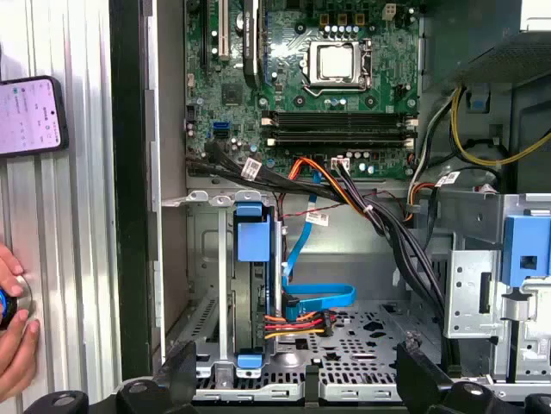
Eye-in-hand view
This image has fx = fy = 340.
1. Compared with the disk at pixel <255, 260>, is the phone at pixel <30, 116> farther from the camera? Yes or no?
yes
2. The spot at pixel <440, 317> or the spot at pixel <487, 173>: which one is nearer the camera?
The spot at pixel <440, 317> is closest.
3. For the spot at pixel <351, 231> and the spot at pixel <381, 62>, how much farther from the camera is the first in cm?
Close to 6.1 centimeters.
4. Please report the distance between the lens and the spot at pixel <310, 387>. [cm]
It's roughly 22.4 centimeters from the lens.
5. Estimate depth: the spot at pixel <31, 272>. [cm]
It's about 35.9 centimeters away.
6. Give an estimate of the distance between the phone at pixel <30, 116> and the spot at pixel <487, 173>. [cm]
I'd say 44.3 centimeters.
